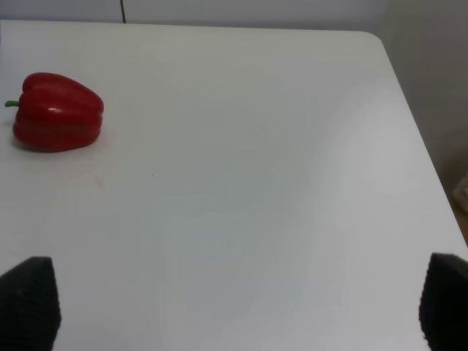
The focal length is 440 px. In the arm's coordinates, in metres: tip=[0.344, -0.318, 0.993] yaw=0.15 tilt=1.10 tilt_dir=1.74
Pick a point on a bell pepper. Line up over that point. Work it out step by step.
Bell pepper: pixel (59, 115)
Going straight down, the gripper lands: below the picture
Offset right in the picture ≈ -0.185 m
Offset up in the picture ≈ 0.292 m
Picture right, in the arm's axes = (cos(yaw), sin(yaw)) = (cos(0.15), sin(0.15)) = (0.989, 0.149)
Picture up, in the arm's axes = (-sin(yaw), cos(yaw)) = (-0.149, 0.989)
Move = offset right * picture right + offset up * picture up = -0.185 * (0.989, 0.149) + 0.292 * (-0.149, 0.989) = (-0.226, 0.261) m
Goal = tip + move = (0.344, -0.318) + (-0.226, 0.261) = (0.118, -0.057) m
Length of the move = sqrt((-0.226)^2 + 0.261^2) = 0.345 m
Already lined up (within 0.02 m)? 0.345 >= 0.02, so no
